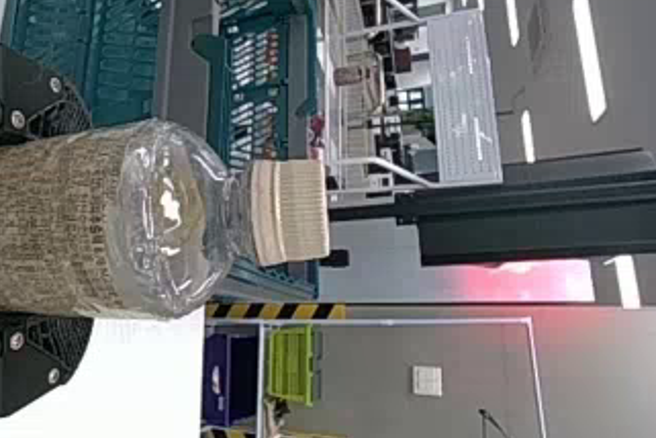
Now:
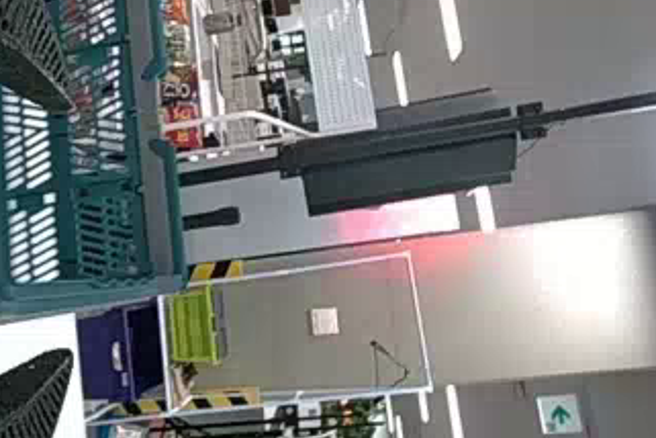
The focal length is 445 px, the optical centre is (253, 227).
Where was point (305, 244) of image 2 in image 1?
[414, 297]
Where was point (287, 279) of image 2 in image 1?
[390, 330]
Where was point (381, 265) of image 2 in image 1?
[496, 328]
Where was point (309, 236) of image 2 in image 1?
[420, 288]
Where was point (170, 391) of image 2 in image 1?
[261, 425]
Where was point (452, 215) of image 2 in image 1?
[586, 284]
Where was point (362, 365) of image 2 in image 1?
[468, 436]
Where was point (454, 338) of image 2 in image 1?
[583, 425]
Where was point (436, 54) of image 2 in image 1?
[574, 114]
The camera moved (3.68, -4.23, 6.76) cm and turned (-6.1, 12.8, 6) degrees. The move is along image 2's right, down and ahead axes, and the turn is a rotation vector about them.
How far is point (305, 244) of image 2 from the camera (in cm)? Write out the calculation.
In image 1: (414, 297)
Lens distortion: small
With the camera's turn undone = (414, 297) rotated by (6.1, -12.8, -6) degrees = (311, 235)
Shift in y = 235 - 244 = -9 px, too small to triangulate
Depth: about 225.7 cm
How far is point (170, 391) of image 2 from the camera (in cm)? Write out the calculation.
In image 1: (261, 425)
Lens distortion: small
With the camera's turn undone = (261, 425) rotated by (6.1, -12.8, -6) degrees = (180, 376)
Shift in y = 376 - 391 = -15 px
Pixels from centre = 376 - 227 = 149 px
Depth = (focal length * move down - pixels from centre * move ahead) / shift = (445 * (-4.23) - 149 * 6.76) / (-15) = (-1882.35 - 1007.24) / (-15) = -2889.59 / (-15) = 192.6 cm
